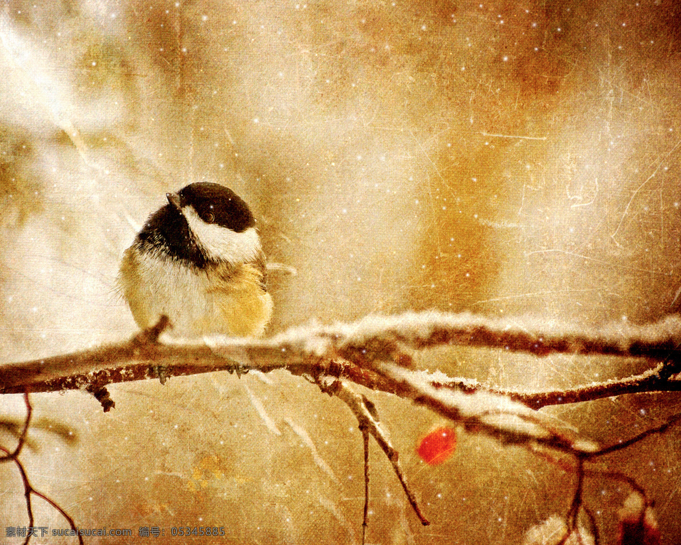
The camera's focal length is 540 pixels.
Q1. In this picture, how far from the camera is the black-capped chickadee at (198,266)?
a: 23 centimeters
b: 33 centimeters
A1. a

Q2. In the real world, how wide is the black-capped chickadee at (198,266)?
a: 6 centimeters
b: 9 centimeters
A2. a

